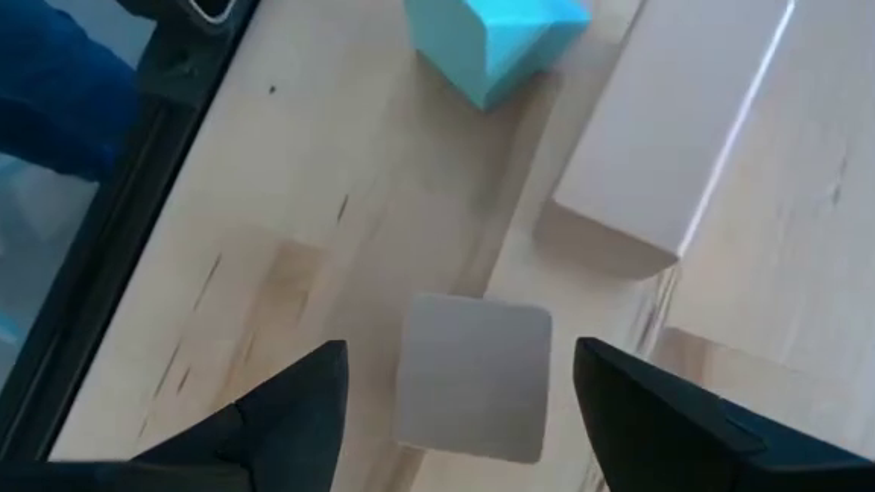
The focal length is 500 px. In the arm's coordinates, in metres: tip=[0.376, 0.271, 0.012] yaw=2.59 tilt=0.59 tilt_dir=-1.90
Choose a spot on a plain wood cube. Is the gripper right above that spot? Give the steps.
Plain wood cube: pixel (474, 377)
Going straight down, the gripper lands at: (467, 358)
Error right in the picture ~ 0.002 m
Error up in the picture ~ -0.005 m
Picture right, in the arm's axes = (cos(yaw), sin(yaw)) = (cos(2.59), sin(2.59)) = (-0.852, 0.524)
Picture up, in the arm's axes = (-sin(yaw), cos(yaw)) = (-0.524, -0.852)
Move = error right * picture right + error up * picture up = 0.002 * (-0.852, 0.524) + (-0.005) * (-0.524, -0.852) = (0.001, 0.005) m
Target = tip + move = (0.376, 0.271) + (0.001, 0.005) = (0.377, 0.276) m
Length of the move = sqrt(0.001**2 + 0.005**2) = 0.005 m
Lined up (within 0.02 m)? 0.005 < 0.02, so yes
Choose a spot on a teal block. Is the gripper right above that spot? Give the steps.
Teal block: pixel (499, 37)
Going straight down, the gripper lands at: (467, 358)
Error right in the picture ~ 0.009 m
Error up in the picture ~ 0.065 m
Picture right, in the arm's axes = (cos(yaw), sin(yaw)) = (cos(2.59), sin(2.59)) = (-0.852, 0.524)
Picture up, in the arm's axes = (-sin(yaw), cos(yaw)) = (-0.524, -0.852)
Move = error right * picture right + error up * picture up = 0.009 * (-0.852, 0.524) + 0.065 * (-0.524, -0.852) = (-0.042, -0.051) m
Target = tip + move = (0.376, 0.271) + (-0.042, -0.051) = (0.334, 0.220) m
Length of the move = sqrt((-0.042)**2 + (-0.051)**2) = 0.066 m
Lined up (within 0.02 m)? 0.066 >= 0.02, so no
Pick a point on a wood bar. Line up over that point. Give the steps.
Wood bar: pixel (678, 129)
Going straight down, the gripper lands at: (467, 358)
Error right in the picture ~ 0.045 m
Error up in the picture ~ 0.045 m
Picture right, in the arm's axes = (cos(yaw), sin(yaw)) = (cos(2.59), sin(2.59)) = (-0.852, 0.524)
Picture up, in the arm's axes = (-sin(yaw), cos(yaw)) = (-0.524, -0.852)
Move = error right * picture right + error up * picture up = 0.045 * (-0.852, 0.524) + 0.045 * (-0.524, -0.852) = (-0.062, -0.015) m
Target = tip + move = (0.376, 0.271) + (-0.062, -0.015) = (0.314, 0.256) m
Length of the move = sqrt((-0.062)**2 + (-0.015)**2) = 0.064 m
Lined up already (within 0.02 m)? 0.064 >= 0.02, so no
